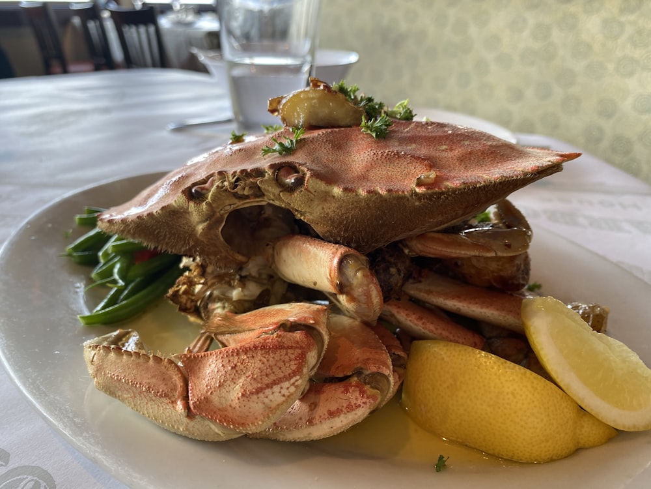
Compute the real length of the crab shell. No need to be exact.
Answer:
6in
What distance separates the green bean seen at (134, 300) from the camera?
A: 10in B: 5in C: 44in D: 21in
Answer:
A: 10in
